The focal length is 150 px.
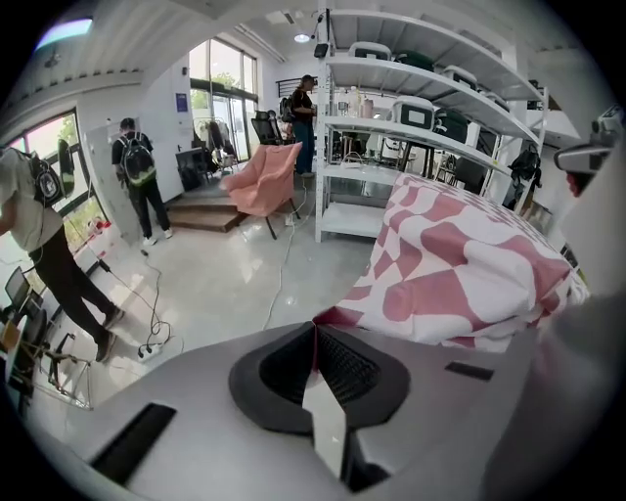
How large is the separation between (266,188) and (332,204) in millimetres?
783

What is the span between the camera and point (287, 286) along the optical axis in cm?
101.1

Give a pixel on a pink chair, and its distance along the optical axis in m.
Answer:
(261, 182), 1.117 m

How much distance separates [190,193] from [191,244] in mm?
1524

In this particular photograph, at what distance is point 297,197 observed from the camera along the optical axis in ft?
6.208

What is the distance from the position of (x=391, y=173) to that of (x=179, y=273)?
2.131 metres

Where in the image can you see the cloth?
(461, 263)

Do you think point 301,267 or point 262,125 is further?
point 262,125

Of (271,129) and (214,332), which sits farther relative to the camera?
(271,129)

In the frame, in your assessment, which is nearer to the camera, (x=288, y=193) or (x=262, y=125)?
(x=288, y=193)

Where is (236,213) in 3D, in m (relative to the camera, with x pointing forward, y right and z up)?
(1.680, -0.957, 0.431)

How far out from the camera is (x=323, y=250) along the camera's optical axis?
51.36 inches

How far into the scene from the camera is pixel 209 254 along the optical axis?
1.263m

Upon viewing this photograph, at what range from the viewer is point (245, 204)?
1330 mm

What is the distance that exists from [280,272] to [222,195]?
5.732 feet

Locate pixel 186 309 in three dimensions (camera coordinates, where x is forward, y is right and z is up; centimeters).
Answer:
(81.1, -90.5, -43.7)

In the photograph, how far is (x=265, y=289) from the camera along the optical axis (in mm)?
985

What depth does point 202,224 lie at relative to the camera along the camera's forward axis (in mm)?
1533

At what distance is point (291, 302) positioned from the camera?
0.908 metres
